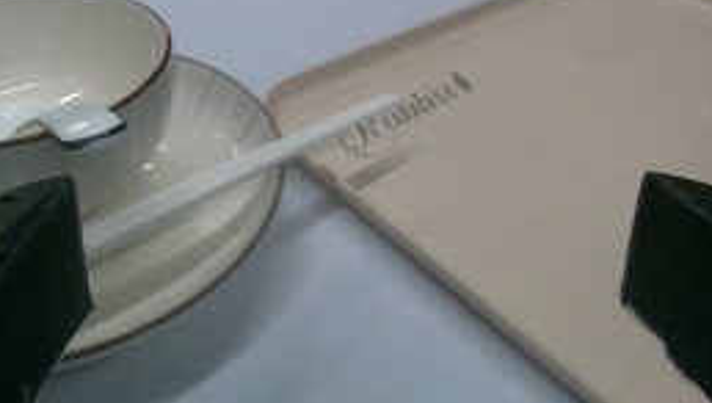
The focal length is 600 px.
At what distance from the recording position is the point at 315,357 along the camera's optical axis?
21.3 centimetres

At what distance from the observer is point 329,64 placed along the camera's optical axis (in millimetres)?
332

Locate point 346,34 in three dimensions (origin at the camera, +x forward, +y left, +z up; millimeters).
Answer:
(383, 7, 108)

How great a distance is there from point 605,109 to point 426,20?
5.13 inches

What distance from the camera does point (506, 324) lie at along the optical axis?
0.736ft

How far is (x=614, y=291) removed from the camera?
0.252m

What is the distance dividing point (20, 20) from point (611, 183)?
0.920 feet

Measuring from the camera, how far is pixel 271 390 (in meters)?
0.202

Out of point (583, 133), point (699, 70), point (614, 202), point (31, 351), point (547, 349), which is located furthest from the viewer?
point (699, 70)

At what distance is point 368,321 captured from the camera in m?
0.227

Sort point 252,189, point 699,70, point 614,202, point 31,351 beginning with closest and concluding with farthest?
point 31,351, point 252,189, point 614,202, point 699,70

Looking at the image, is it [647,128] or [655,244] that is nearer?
[655,244]

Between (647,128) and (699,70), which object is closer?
(647,128)

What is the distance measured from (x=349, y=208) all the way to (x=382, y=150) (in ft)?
0.141

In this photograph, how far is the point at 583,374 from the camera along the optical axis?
21.9 centimetres

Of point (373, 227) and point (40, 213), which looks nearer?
point (40, 213)

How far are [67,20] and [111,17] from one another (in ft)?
0.069

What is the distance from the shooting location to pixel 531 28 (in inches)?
16.01

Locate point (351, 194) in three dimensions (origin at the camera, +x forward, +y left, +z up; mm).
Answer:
(260, 3, 3)

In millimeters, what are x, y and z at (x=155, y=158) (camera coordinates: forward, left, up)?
(264, 91, 19)

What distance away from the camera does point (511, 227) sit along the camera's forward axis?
270mm

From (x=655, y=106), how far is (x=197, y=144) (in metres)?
0.259

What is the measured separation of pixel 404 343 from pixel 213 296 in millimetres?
72
